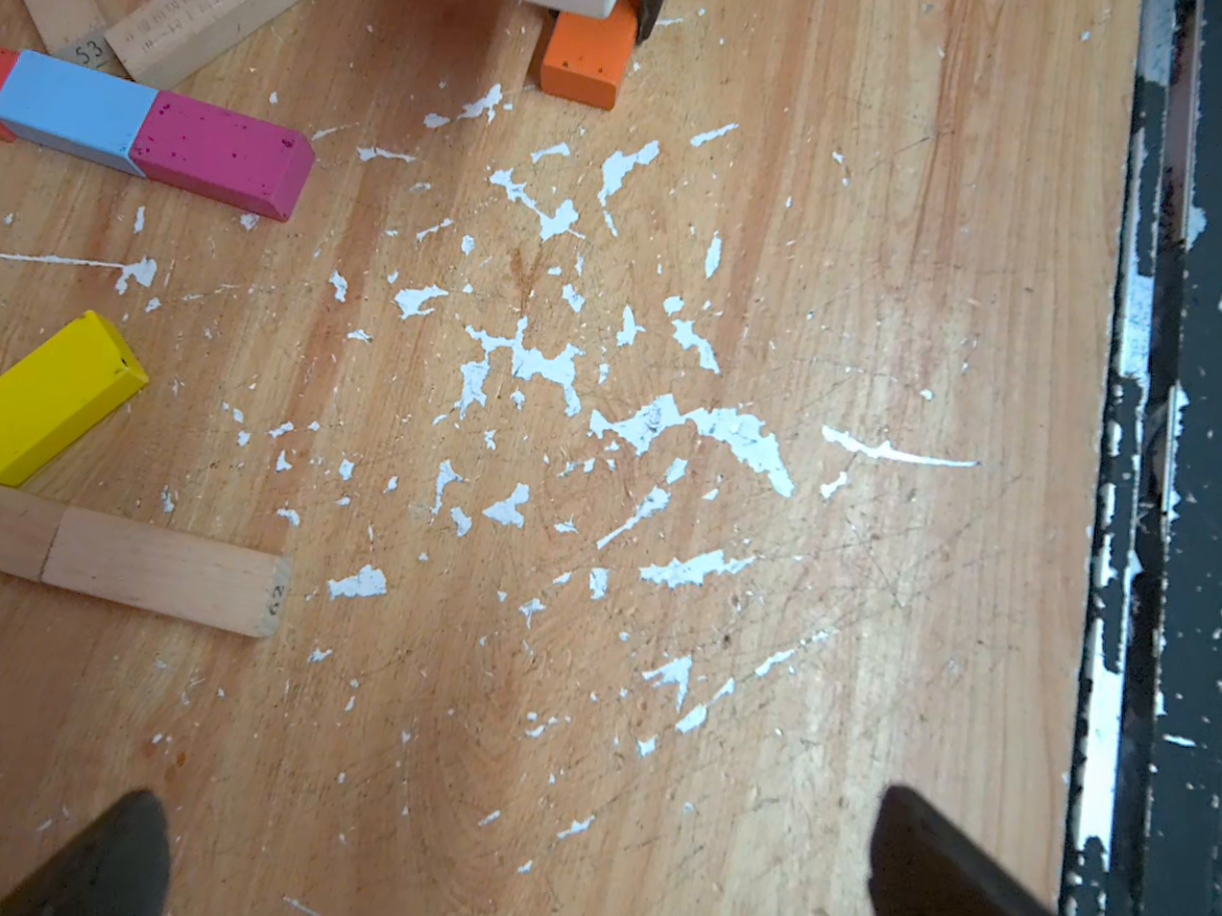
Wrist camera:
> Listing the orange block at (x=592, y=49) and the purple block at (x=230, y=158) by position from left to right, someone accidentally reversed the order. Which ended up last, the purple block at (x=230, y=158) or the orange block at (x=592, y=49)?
The purple block.
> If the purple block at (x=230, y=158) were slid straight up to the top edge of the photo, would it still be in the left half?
Yes.
